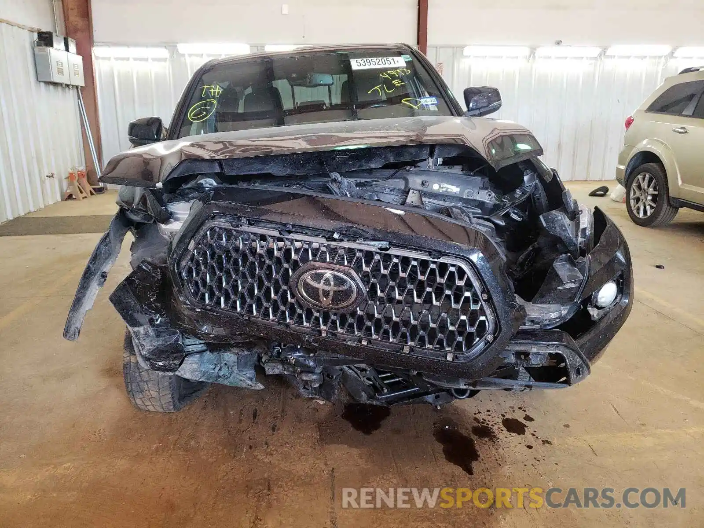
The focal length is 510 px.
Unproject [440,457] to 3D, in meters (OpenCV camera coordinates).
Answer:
(0.35, 0.77, 2.05)

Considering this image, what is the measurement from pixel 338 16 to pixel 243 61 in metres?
6.43

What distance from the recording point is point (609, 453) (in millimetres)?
2068

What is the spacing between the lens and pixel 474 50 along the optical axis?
30.1 ft

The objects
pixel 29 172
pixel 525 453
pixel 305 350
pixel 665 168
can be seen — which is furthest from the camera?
pixel 29 172

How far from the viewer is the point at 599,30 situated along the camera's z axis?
30.5 ft

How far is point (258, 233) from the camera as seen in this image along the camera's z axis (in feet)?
5.16

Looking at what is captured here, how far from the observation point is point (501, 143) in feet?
5.96

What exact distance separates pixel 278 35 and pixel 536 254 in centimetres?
806

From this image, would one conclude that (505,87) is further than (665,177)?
Yes

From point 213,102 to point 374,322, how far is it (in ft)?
6.46

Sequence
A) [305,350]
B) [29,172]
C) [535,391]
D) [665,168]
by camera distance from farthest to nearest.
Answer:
[29,172] > [665,168] > [535,391] > [305,350]

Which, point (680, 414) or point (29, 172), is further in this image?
point (29, 172)

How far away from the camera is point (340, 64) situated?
3.02 meters

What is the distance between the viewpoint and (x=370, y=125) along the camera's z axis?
6.75ft

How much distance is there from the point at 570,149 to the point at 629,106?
4.45 feet

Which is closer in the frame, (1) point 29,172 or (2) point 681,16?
(1) point 29,172

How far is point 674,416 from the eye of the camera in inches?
90.5

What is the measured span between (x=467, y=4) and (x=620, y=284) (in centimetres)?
860

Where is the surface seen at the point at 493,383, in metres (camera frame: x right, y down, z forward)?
(0.47, 0.40, 1.71)

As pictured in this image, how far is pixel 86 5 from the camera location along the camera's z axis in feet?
27.9

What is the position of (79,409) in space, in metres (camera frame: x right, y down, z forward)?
(-1.29, 0.69, 2.43)

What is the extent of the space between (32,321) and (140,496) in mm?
2144
